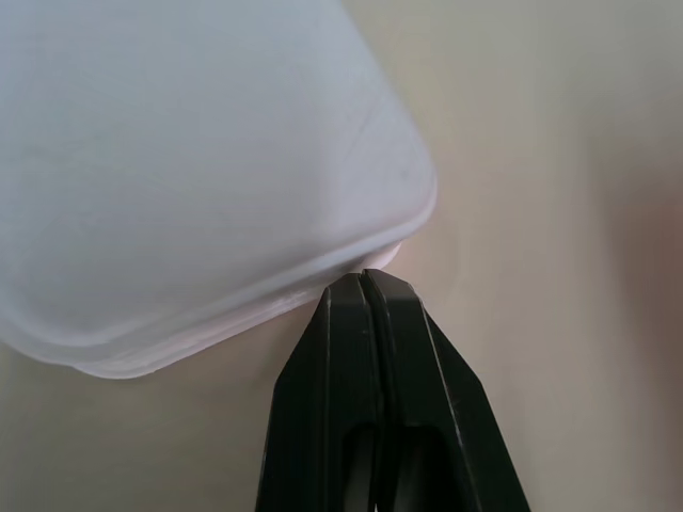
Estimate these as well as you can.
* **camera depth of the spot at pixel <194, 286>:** 7.5 cm
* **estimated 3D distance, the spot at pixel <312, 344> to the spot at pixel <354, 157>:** 4.2 cm
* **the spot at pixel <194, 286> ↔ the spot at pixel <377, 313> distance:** 3.3 cm
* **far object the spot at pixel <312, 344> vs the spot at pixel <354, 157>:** the spot at pixel <354, 157>
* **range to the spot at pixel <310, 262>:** 8.1 cm
